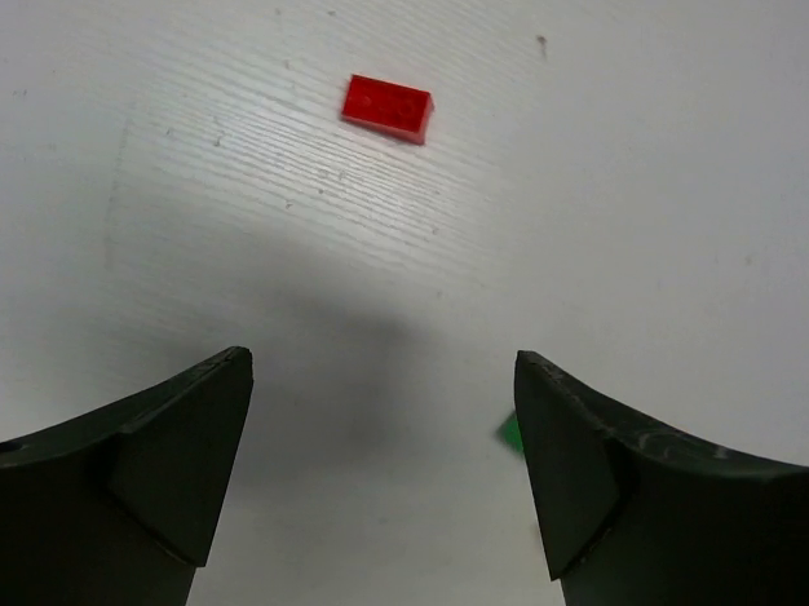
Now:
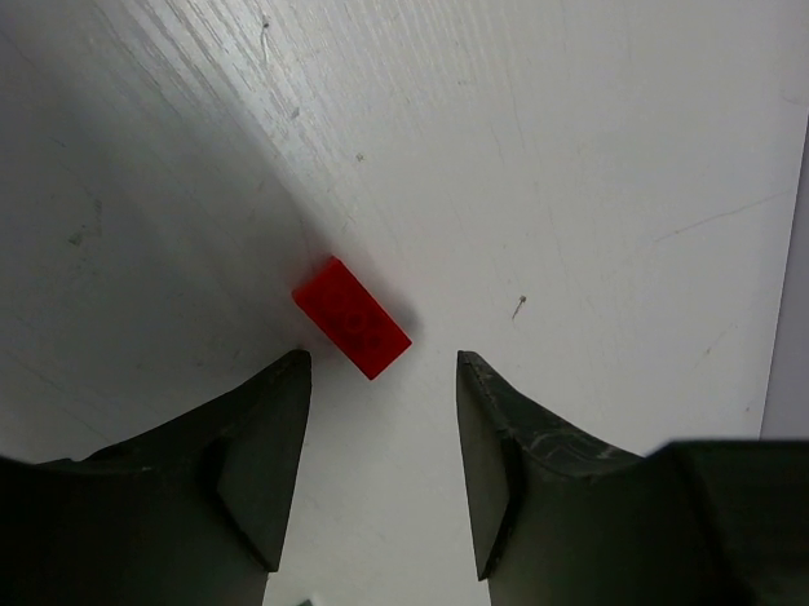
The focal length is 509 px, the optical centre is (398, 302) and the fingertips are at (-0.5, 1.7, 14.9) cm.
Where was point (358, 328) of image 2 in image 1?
[390, 107]
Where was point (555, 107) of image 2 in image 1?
out of view
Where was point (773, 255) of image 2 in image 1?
out of view
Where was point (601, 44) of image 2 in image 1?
out of view
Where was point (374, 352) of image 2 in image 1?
[410, 115]
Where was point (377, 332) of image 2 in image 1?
[406, 101]
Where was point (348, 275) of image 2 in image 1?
[363, 80]
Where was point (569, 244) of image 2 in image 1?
out of view
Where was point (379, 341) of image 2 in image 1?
[411, 106]
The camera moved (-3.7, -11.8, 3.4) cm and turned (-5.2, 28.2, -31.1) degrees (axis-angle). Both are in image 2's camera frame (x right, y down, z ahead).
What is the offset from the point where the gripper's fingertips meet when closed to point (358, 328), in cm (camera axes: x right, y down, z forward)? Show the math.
In image 1: (390, 107)
Lens distortion: small
Without the rotation = (390, 107) rotated by (5.2, -28.2, 31.1) degrees = (261, -10)
Parallax in y = -10 - 328 = -338 px
Pixels from centre = -10 - 302 = -312 px
Depth = (focal length * move down - pixels from centre * move ahead) / parallax = (509 * (-11.8) - (-312) * 3.4) / (-338) = (-6006.2 - (-1060.8)) / (-338) = -4945.4 / (-338) = 14.6 cm
Right of the camera = (x - centre x) * depth / focal length = (358 - 398) * 14.6 / 509 = -1.1 cm
Down from the camera = (y - centre y) * depth / focal length = (328 - 302) * 14.6 / 509 = 0.7 cm
Offset = (right, down, depth) - fingertips = (-1.1, 0.7, 14.6) - (-0.5, 1.7, 14.9) = (-0.6, -1.0, -0.3) cm
Would closing now pinch that exact spot? yes
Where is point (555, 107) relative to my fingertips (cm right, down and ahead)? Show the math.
In image 1: out of view, so can't triangulate
Depth by eye ≈ 15.5 cm
Right of the camera = (x - centre x) * depth / focal length = (555 - 398) * 15.5 / 509 = 4.8 cm
Down from the camera = (y - centre y) * depth / focal length = (107 - 302) * 15.5 / 509 = -5.9 cm
Offset = (right, down, depth) - fingertips = (4.8, -5.9, 15.5) - (-0.5, 1.7, 14.9) = (5.3, -7.6, 0.6) cm
Would closing now pinch that exact spot? no
